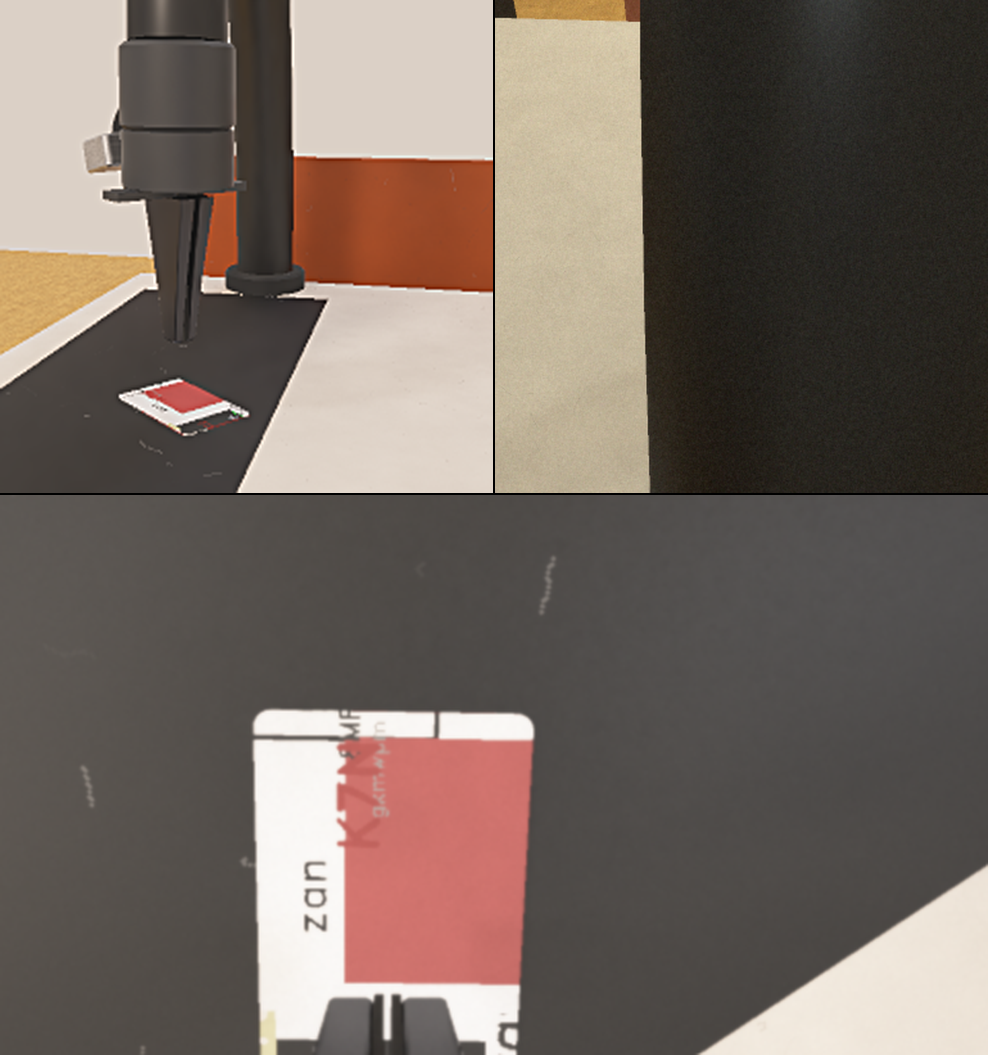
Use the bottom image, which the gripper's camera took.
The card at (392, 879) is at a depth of 0.16 meters.
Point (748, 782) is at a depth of 0.17 meters.
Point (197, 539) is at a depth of 0.15 meters.
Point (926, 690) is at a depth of 0.17 meters.
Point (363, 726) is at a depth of 0.16 meters.
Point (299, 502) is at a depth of 0.15 meters.
